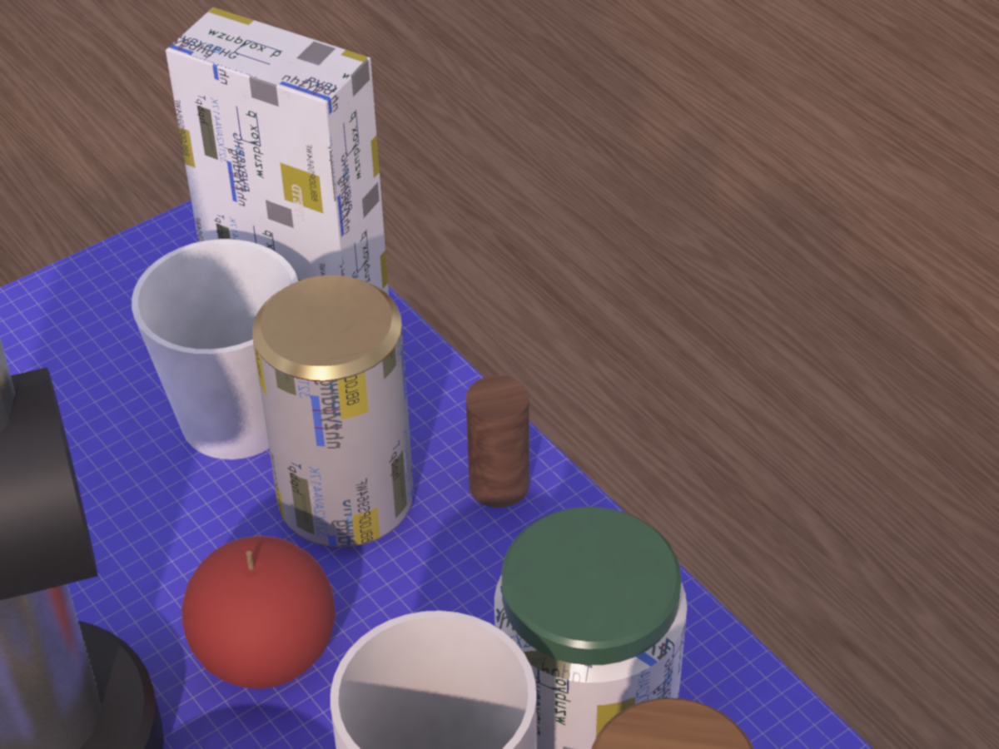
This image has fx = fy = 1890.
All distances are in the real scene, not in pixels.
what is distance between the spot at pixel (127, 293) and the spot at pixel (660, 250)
approximately 106.5 cm

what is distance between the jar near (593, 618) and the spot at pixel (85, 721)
approximately 21.5 cm

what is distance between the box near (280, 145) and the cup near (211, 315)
approximately 10.6 cm

